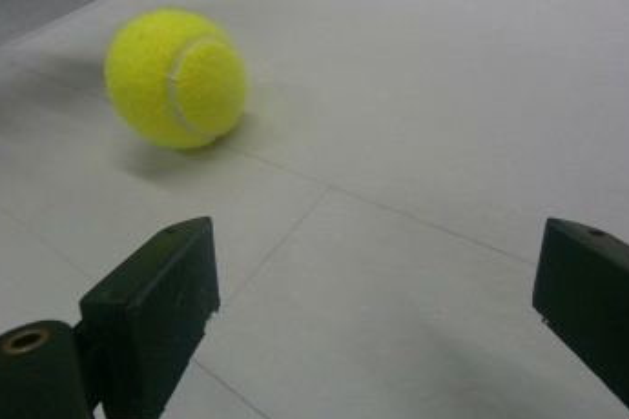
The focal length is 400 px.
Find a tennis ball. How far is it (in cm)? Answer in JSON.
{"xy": [175, 82], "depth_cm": 17.5}
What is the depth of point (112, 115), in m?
0.26
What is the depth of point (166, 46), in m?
0.17
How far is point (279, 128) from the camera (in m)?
0.22
